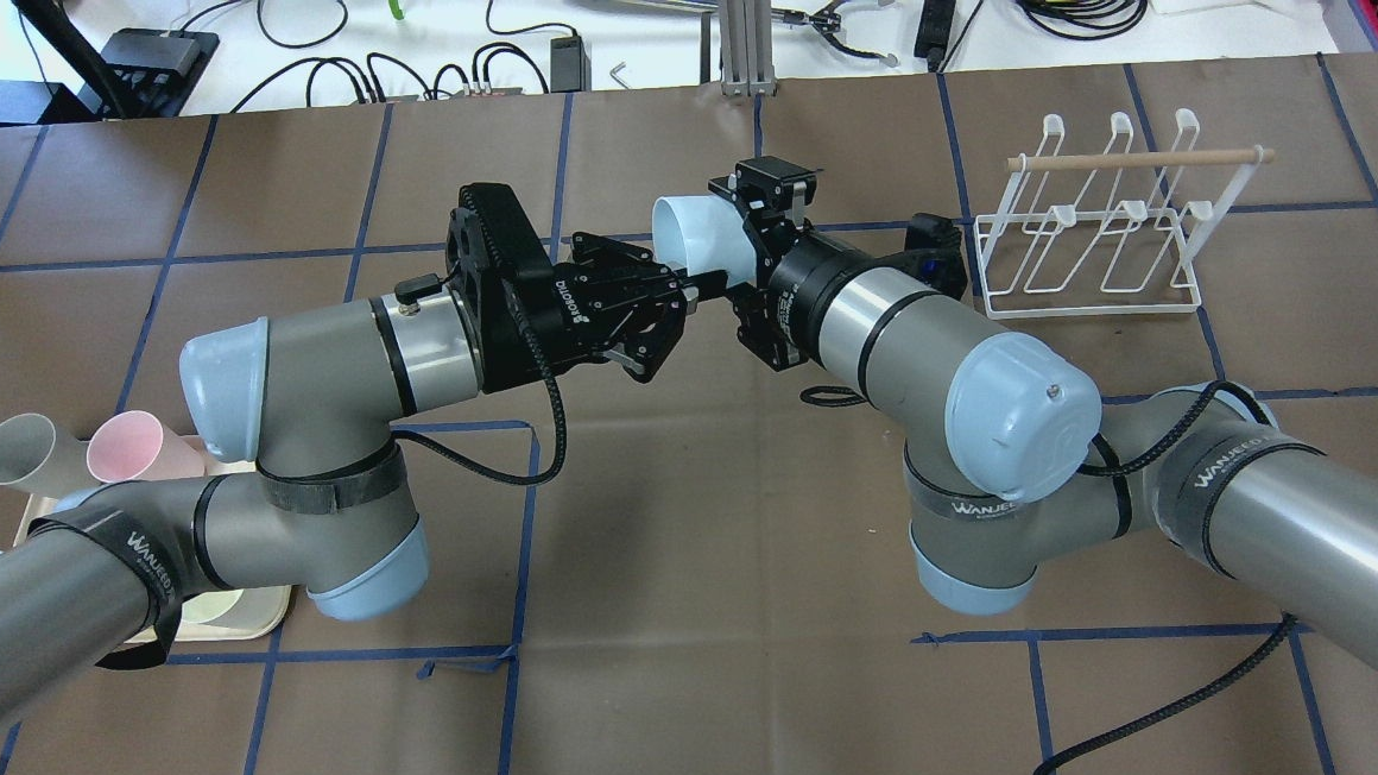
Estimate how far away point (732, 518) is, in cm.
83.7
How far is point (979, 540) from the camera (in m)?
0.470
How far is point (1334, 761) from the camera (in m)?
0.718
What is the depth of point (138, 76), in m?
1.235
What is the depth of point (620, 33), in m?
1.240
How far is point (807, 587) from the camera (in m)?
0.805
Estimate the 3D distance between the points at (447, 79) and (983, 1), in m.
0.796
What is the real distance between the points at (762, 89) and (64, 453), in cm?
87.0
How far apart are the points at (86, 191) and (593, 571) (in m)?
0.875
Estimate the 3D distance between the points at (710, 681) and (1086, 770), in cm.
33.9
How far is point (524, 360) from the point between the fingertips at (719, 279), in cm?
16.1
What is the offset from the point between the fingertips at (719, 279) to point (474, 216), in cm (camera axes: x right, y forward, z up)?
-13.4, -13.6, 1.1
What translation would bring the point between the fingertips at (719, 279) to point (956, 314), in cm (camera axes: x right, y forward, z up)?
13.1, -16.2, -4.7
